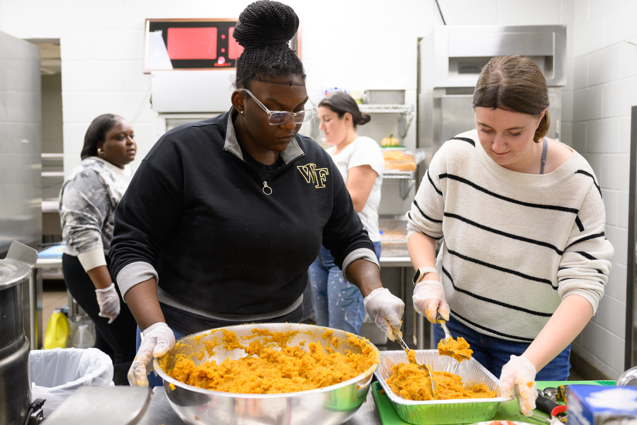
Checking the trash can with white bag at pixel (67, 373) against the gray cuff on sleeve at pixel (134, 275), the farther from the camera turns out to be the trash can with white bag.
